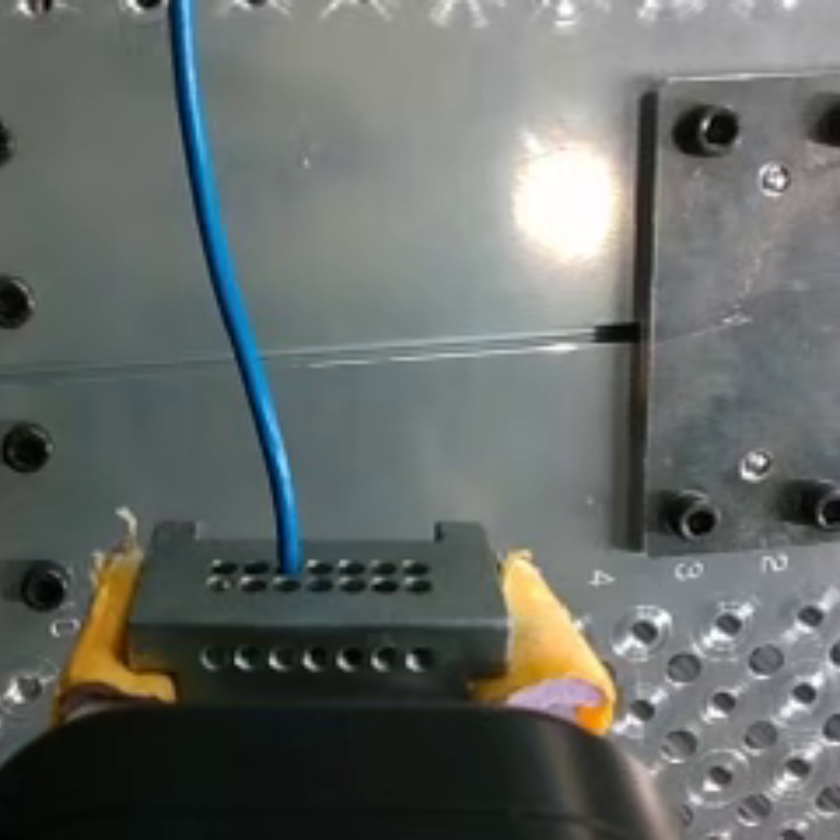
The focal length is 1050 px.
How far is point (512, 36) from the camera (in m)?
0.205
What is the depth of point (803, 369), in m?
0.225
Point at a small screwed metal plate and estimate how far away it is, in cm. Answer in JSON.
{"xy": [764, 306], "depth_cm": 22.0}
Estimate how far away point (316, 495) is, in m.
0.227
